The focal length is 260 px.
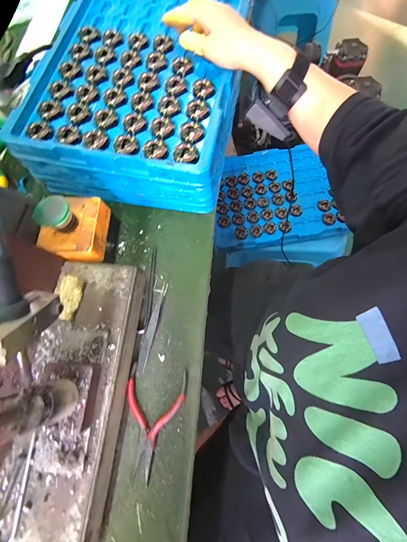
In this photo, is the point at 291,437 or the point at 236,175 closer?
the point at 291,437

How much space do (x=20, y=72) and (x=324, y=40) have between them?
50.56 inches

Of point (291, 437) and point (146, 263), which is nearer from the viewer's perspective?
point (291, 437)

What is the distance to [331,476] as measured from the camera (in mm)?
198

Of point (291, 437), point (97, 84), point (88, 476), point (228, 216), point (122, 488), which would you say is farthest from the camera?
point (228, 216)

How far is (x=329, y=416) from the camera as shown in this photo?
0.208 meters

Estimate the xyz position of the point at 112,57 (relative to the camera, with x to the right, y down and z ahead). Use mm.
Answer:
(-134, -318, 377)

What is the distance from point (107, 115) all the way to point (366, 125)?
1.087 feet

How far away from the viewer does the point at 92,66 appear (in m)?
0.372

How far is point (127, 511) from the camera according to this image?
11.92 inches

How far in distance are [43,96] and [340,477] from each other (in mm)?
533

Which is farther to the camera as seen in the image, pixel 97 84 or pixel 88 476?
pixel 97 84

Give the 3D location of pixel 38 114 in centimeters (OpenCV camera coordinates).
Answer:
(-22.2, -21.2, 35.2)

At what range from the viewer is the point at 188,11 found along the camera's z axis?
0.326 metres

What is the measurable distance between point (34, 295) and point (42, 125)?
0.861ft

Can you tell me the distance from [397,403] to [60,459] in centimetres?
29.6

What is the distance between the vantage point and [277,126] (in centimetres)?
35.9

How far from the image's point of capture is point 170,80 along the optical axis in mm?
357

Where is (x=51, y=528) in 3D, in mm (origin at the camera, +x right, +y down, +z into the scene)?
(-141, 240, 263)

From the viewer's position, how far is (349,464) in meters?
0.190

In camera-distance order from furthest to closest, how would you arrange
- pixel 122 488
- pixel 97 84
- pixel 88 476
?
pixel 97 84 > pixel 122 488 > pixel 88 476

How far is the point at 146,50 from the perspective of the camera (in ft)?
1.235

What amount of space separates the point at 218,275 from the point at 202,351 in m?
0.325
